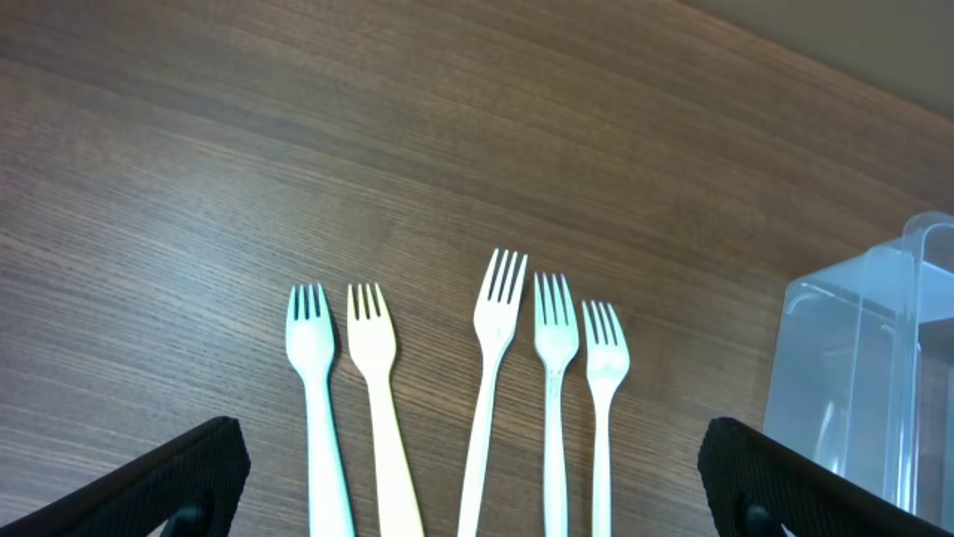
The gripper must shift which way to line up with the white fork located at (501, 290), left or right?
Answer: right
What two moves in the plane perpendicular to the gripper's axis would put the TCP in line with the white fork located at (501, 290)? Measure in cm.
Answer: right by 1.5 centimeters, down by 7.4 centimeters
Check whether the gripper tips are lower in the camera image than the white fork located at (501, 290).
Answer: yes
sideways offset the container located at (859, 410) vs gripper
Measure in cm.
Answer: right by 20.8 centimeters
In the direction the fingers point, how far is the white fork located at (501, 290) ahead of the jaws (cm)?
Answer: 19.9 centimeters
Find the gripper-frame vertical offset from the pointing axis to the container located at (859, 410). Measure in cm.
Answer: down by 11.1 centimeters
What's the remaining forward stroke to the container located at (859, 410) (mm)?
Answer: 129 millimeters
